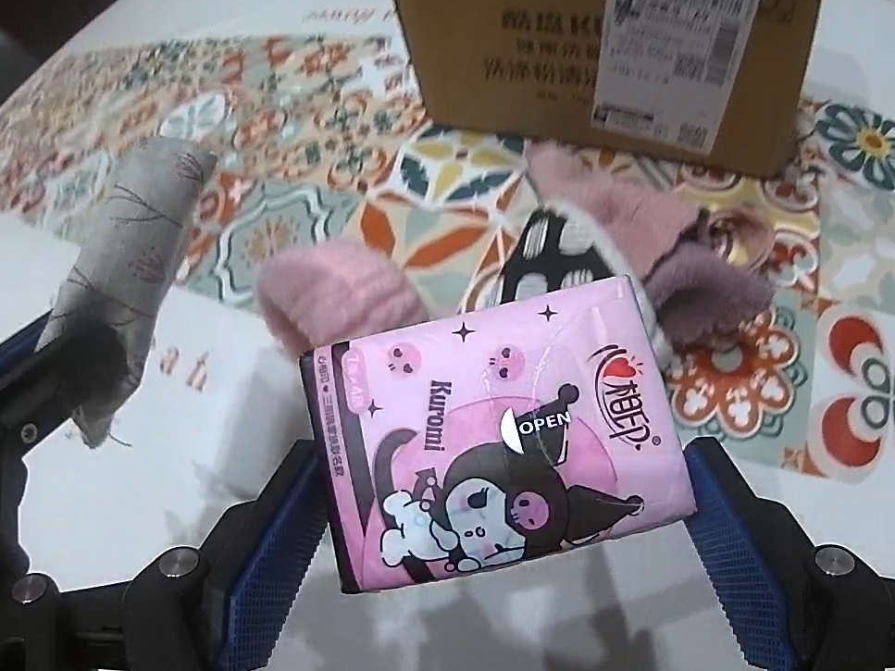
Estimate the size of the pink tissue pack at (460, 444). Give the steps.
Physical span ≈ 6.5 cm
Endpoints: (327, 476), (667, 395)
Apparent span = √((667 - 327)² + (476 - 395)²) = 350 px
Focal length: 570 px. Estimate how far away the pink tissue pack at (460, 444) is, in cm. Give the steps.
Distance = focal length × physical span / apparent span = 570 × 6.5 / 350 = 10.6 cm
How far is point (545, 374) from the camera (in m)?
0.10
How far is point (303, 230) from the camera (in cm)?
33.5
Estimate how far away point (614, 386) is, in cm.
10.3
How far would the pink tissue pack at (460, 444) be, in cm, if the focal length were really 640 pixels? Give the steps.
Distance = focal length × physical span / apparent span = 640 × 6.5 / 350 = 11.9 cm
